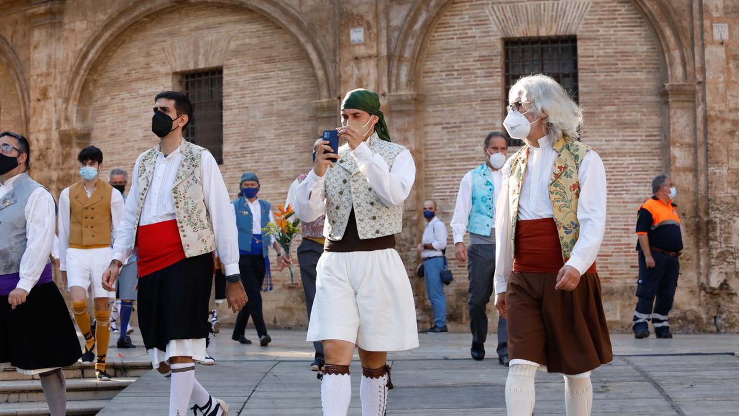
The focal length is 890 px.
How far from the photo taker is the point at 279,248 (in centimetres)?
999

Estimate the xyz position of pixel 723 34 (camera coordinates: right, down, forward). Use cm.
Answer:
(508, -249, 1280)

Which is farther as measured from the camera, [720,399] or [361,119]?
[720,399]

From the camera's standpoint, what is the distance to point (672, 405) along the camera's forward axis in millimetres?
6477

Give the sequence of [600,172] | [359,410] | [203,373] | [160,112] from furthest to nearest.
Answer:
[203,373], [359,410], [160,112], [600,172]

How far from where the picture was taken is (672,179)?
12734 mm

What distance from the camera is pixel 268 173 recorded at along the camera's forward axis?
47.1 feet

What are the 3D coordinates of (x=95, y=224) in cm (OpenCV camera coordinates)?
(-259, 15, 843)

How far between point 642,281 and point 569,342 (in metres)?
7.08

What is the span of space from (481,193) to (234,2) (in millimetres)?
7773

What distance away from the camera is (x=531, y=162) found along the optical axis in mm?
4777

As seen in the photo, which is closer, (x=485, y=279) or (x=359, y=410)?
(x=359, y=410)

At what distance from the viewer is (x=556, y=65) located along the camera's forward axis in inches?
532

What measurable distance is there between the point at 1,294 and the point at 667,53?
33.4 feet

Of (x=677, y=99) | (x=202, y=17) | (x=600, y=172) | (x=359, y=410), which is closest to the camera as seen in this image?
(x=600, y=172)

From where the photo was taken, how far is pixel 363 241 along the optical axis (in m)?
4.86

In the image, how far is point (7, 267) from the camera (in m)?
5.87

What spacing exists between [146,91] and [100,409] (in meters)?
9.07

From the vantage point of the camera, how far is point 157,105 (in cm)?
554

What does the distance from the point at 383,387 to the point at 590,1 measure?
9817mm

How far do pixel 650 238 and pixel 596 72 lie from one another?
321cm

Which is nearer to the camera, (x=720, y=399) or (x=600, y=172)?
(x=600, y=172)

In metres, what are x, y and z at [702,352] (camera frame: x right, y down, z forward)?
(3.18, 1.38, 8.52)
